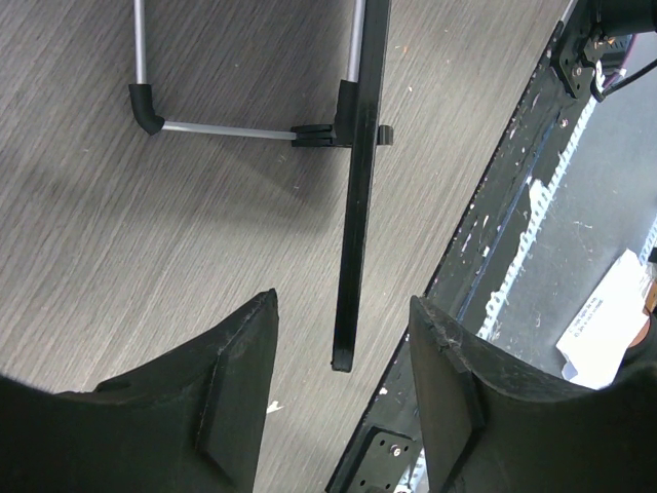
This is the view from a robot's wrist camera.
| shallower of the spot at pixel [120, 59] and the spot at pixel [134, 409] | The spot at pixel [134, 409] |
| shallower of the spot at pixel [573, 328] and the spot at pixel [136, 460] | The spot at pixel [136, 460] |
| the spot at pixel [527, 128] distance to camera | 456 mm |
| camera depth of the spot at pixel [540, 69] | 446 mm |
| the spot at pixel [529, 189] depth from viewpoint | 479 mm |
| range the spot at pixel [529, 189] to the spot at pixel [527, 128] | 66 mm |
